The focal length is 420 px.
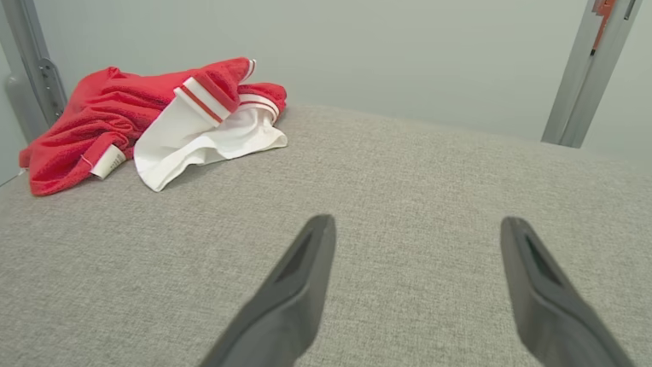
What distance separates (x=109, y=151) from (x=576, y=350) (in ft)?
1.139

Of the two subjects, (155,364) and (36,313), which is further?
(36,313)

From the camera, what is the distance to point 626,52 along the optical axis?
0.595 m

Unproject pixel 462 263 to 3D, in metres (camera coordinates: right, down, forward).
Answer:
(0.085, 0.050, 0.249)

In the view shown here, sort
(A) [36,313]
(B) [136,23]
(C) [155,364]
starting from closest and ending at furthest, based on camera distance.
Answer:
(C) [155,364] → (A) [36,313] → (B) [136,23]

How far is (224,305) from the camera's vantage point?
23.1cm

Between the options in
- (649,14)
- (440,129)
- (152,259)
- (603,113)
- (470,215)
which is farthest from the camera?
(603,113)

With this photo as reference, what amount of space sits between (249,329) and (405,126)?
38.0 centimetres

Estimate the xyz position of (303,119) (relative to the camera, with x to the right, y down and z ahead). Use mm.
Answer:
(-21, -65, 440)

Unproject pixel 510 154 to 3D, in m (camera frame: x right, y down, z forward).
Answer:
(0.179, -0.030, 0.385)

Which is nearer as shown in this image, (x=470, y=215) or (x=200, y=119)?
(x=470, y=215)

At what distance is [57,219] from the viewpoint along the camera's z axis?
0.302 meters

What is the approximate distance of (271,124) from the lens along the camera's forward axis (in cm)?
40.3

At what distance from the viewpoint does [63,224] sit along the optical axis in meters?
0.296

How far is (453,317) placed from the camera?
21.7cm

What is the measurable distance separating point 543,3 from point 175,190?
59.0 cm

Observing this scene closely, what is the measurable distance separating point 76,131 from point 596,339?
14.51 inches

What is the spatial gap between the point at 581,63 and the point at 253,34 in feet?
1.822

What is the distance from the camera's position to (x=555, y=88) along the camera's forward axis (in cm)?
65.5

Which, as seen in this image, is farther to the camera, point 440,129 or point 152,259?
point 440,129

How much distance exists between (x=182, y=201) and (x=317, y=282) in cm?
24.0

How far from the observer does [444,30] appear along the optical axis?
2.189ft

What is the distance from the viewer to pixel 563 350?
0.063 m
